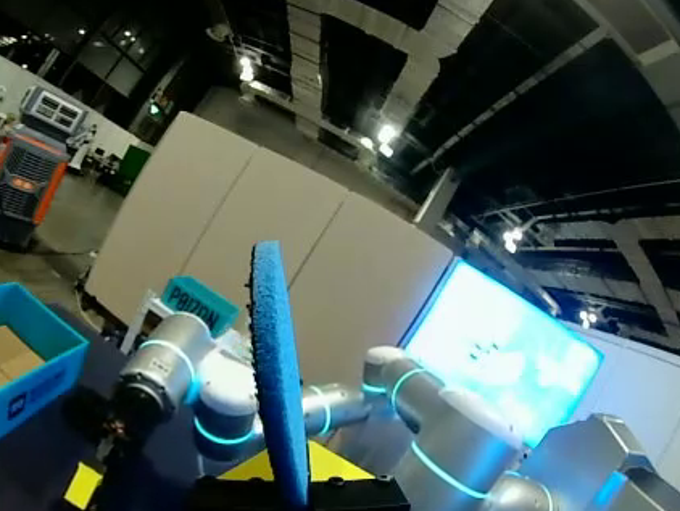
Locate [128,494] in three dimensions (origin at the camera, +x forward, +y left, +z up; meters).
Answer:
(0.448, 0.411, -0.456)

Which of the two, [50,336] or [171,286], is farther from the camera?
[171,286]

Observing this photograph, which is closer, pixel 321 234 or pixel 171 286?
pixel 171 286

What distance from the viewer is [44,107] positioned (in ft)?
6.15

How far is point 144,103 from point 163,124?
73.9 cm

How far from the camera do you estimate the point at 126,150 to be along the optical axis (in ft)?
19.44

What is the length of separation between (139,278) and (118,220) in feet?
1.79

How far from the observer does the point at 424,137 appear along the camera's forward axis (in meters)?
6.23

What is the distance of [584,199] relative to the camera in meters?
4.36

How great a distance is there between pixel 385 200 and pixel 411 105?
115.42 inches

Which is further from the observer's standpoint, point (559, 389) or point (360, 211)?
point (360, 211)

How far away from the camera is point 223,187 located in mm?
2352

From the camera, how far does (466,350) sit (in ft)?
5.82

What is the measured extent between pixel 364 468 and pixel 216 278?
1740mm

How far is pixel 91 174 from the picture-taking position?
552.1 centimetres

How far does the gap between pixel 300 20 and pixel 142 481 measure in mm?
5765

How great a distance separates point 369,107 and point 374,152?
1210 millimetres

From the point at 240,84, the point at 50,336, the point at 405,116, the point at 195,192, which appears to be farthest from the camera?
the point at 240,84

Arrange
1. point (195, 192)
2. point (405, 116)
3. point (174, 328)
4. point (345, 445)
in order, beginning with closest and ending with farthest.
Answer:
point (174, 328) → point (345, 445) → point (195, 192) → point (405, 116)

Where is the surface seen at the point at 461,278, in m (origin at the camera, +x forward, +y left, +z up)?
(1.914, -0.716, -0.113)

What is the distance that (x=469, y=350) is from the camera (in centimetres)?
176.5

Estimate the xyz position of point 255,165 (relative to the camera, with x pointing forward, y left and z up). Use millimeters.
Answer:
(2359, 591, 667)

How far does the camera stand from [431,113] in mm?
5428
